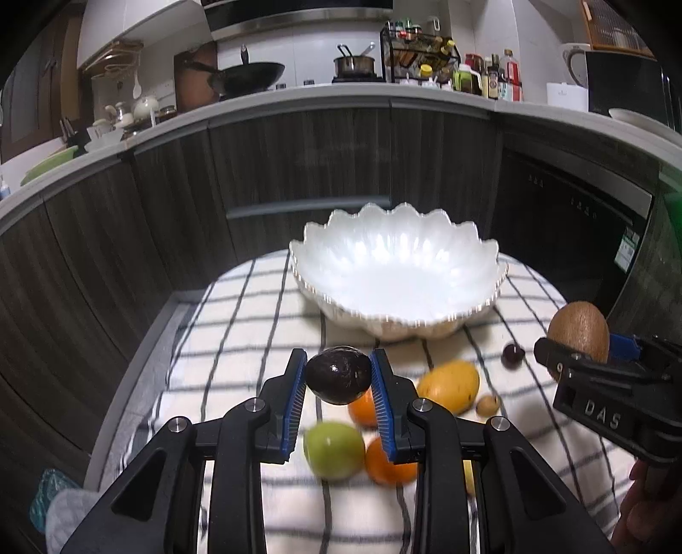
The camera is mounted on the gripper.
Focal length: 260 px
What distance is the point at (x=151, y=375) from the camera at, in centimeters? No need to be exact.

Looks like 80 cm.

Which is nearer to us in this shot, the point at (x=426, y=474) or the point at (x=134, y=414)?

The point at (x=426, y=474) is nearer the lens.

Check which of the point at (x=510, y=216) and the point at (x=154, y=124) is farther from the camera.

The point at (x=154, y=124), by depth.

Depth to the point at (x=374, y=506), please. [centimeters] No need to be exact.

Roughly 15 cm.

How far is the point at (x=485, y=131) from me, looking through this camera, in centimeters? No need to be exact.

The point at (x=485, y=131) sits about 68 cm away.

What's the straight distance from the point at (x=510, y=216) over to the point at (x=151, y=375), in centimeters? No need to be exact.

Around 144 cm, point to point.

